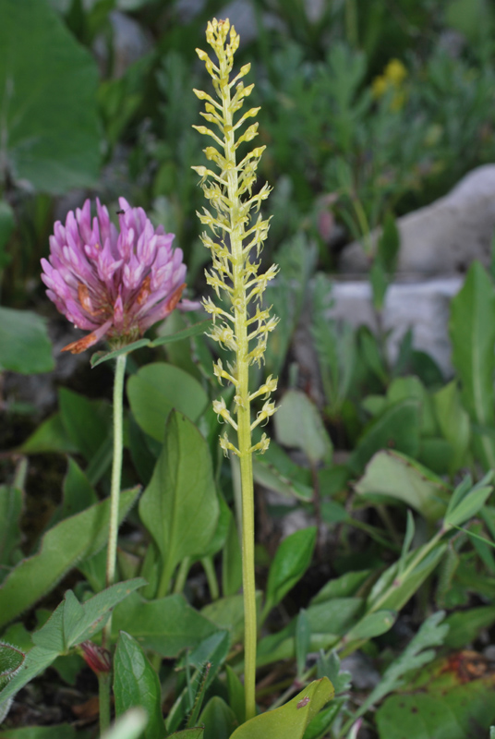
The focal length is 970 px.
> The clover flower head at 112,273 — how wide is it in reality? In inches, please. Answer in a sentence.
The real width of the clover flower head at 112,273 is roughly 1.1 inches.
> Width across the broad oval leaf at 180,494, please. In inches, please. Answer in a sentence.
From the image, the width of the broad oval leaf at 180,494 is estimated at 0.6 inches.
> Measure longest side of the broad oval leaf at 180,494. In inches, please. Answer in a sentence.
Judging from the image, the broad oval leaf at 180,494 is about 1.5 inches long.
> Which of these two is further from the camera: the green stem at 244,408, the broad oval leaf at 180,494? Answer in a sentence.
Measured from the camera, the farther of the green stem at 244,408 and the broad oval leaf at 180,494 is the broad oval leaf.
